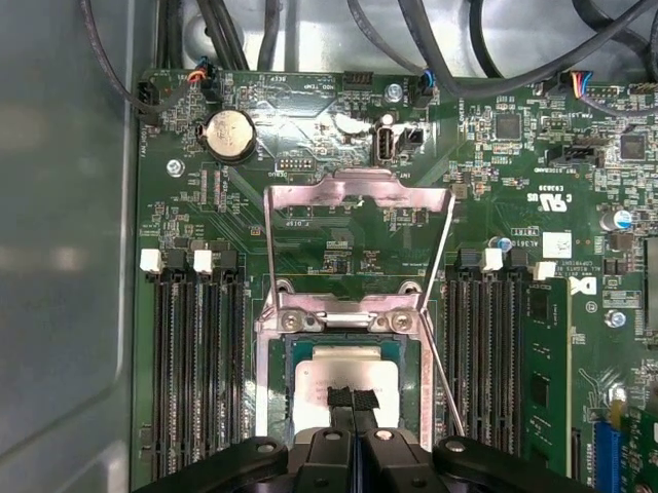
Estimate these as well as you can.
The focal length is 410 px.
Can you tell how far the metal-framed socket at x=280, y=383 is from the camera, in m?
0.174
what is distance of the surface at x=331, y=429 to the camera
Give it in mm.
119
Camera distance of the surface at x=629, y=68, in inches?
7.8
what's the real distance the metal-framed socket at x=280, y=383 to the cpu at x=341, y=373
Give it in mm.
28
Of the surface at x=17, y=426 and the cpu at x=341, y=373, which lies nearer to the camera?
surface at x=17, y=426
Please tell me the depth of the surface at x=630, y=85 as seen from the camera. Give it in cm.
18.5
